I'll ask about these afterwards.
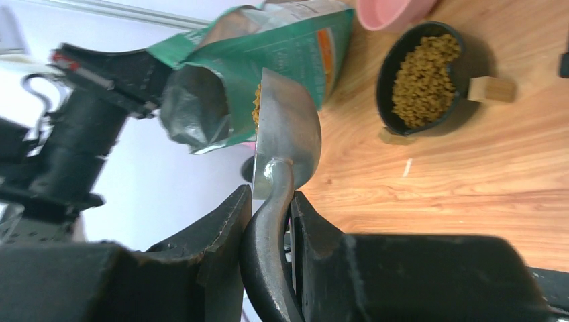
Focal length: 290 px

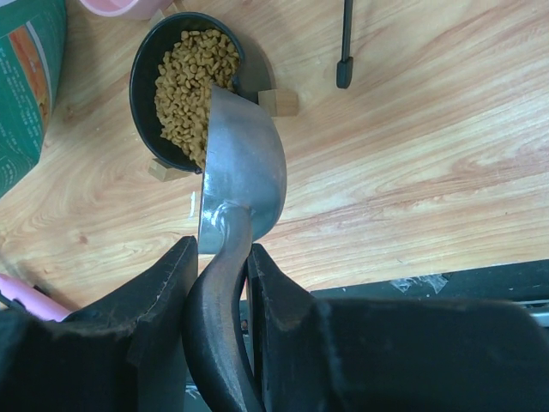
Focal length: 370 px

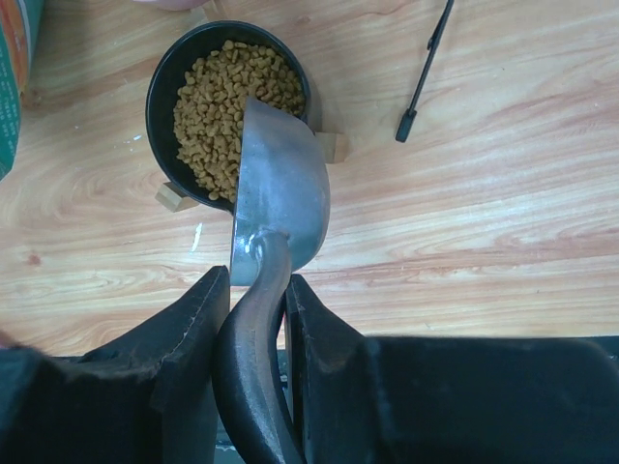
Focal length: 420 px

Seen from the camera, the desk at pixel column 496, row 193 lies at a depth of 30.0 centimetres.
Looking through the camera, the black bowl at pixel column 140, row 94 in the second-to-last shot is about 32.5 centimetres away.
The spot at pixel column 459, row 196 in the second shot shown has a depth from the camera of 27.8 centimetres.
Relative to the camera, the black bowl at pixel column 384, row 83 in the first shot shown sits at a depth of 38.0 centimetres.
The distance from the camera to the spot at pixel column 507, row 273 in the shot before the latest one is 28.8 centimetres.
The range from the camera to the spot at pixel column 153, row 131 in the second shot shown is 33.3 centimetres.
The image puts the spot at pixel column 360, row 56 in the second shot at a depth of 28.3 centimetres.
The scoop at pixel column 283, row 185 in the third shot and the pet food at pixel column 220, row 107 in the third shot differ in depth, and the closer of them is the scoop.
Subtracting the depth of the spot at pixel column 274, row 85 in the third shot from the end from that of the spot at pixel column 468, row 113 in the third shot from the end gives 12.8 centimetres.
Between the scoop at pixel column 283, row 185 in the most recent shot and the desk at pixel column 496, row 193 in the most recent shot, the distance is 19.8 centimetres.
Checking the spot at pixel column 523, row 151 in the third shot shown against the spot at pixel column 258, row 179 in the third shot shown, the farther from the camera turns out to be the spot at pixel column 523, row 151 in the third shot shown.
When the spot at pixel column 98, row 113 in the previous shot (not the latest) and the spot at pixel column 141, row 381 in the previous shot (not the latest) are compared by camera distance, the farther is the spot at pixel column 98, row 113 in the previous shot (not the latest).
